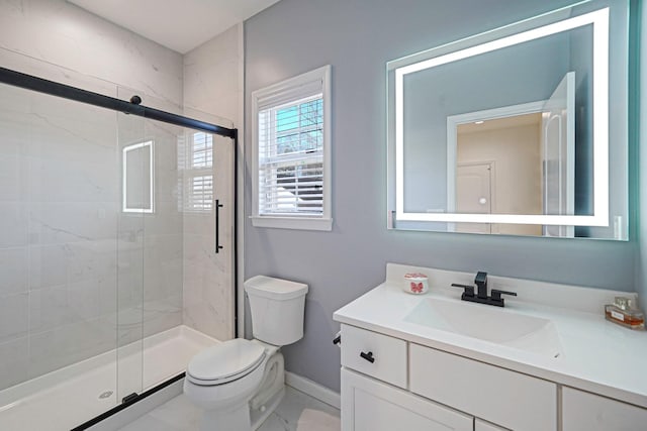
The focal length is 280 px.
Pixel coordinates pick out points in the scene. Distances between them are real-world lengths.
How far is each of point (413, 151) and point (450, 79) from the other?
1.24 feet

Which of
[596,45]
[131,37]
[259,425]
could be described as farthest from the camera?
[131,37]

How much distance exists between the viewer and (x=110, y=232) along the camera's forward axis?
2.15m

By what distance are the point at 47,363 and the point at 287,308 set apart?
1671 mm

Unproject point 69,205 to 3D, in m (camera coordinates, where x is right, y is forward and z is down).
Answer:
(-1.79, 1.98, -0.07)

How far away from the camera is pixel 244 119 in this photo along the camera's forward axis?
2.20 meters

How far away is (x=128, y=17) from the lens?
7.05 ft

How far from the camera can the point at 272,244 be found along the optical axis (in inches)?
79.8

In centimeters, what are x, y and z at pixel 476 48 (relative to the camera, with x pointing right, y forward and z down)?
(70, 128, -76)

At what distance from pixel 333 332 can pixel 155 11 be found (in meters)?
2.62

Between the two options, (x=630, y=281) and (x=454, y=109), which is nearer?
(x=630, y=281)

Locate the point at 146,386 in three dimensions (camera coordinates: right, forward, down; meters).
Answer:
(-1.14, 1.79, 1.10)

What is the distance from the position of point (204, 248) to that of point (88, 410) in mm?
1210

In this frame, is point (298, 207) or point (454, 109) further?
point (298, 207)

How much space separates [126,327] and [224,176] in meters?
1.29

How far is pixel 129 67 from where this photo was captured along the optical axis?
7.62 ft

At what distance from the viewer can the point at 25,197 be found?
1.79 meters

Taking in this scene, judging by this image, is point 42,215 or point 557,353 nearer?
point 557,353

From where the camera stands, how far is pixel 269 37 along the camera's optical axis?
204cm

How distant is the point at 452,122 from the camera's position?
4.48 feet

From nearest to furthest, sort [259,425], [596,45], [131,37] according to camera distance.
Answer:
[596,45] → [259,425] → [131,37]

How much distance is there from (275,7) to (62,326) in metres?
2.70

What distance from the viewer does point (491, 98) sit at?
1.27 metres
